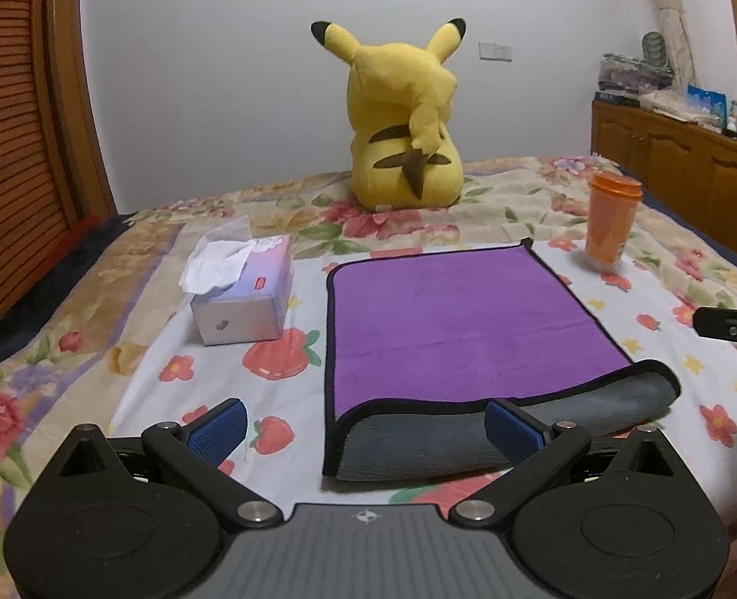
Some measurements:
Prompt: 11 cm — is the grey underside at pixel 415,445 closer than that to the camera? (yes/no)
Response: No

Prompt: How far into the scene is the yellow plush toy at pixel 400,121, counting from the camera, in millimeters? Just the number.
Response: 659

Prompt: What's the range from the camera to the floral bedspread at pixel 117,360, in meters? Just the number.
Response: 0.384

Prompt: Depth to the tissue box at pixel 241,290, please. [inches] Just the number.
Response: 14.1

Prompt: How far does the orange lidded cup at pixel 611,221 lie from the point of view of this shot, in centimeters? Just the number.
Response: 41.3

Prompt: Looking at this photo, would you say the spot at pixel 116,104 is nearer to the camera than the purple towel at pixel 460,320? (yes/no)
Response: No

